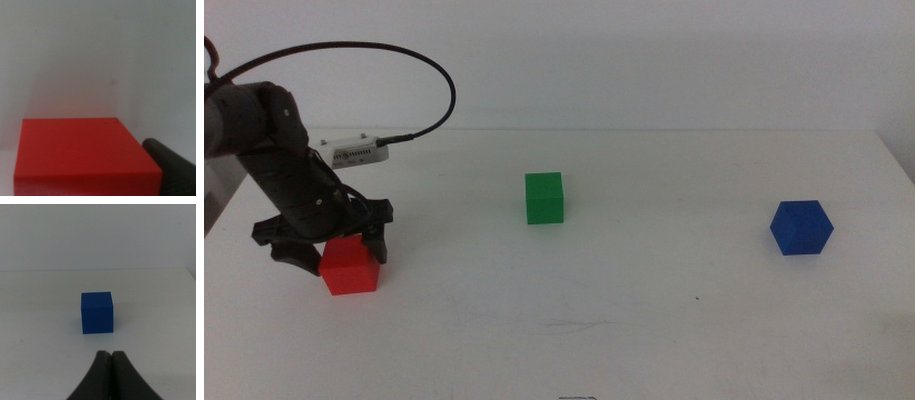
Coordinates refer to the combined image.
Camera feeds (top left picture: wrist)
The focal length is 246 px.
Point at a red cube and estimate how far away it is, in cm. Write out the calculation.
Location: (85, 155)
Opposite edges: (17, 157), (150, 157)
Size in pixels = 150 - 17 = 133 px
Actual size ≈ 5.3 cm
Distance from the camera = focal length · actual size / size in pixels = 246 · 5.3 / 133 = 9.8 cm
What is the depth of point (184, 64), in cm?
13.6
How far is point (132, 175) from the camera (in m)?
0.09
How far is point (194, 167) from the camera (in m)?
0.09
